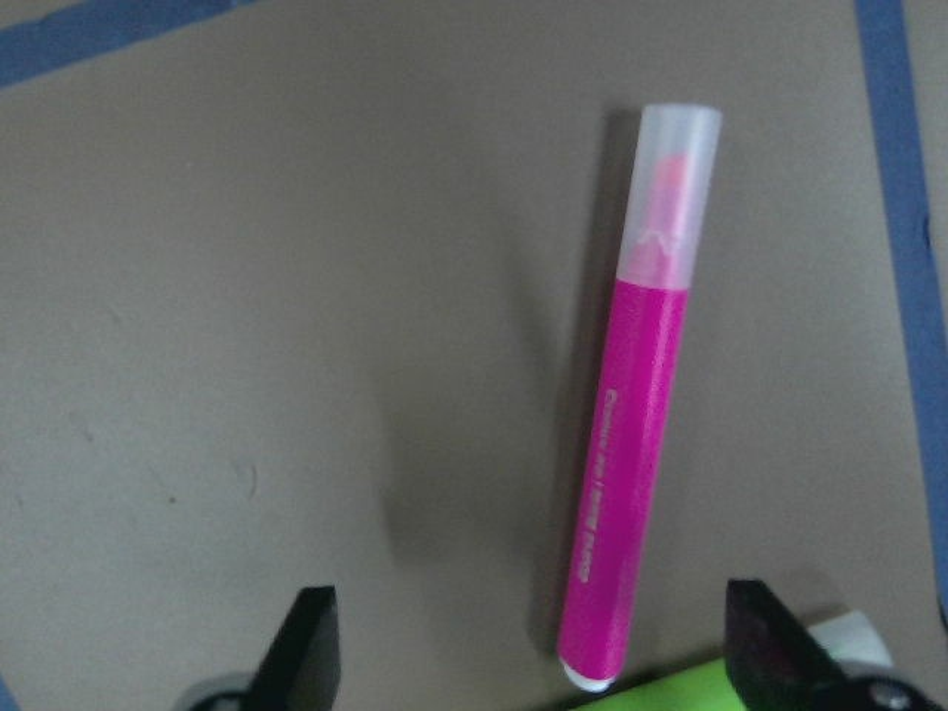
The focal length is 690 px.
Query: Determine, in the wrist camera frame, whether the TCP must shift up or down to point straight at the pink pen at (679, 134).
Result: up
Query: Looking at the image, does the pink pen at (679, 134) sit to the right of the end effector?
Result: yes
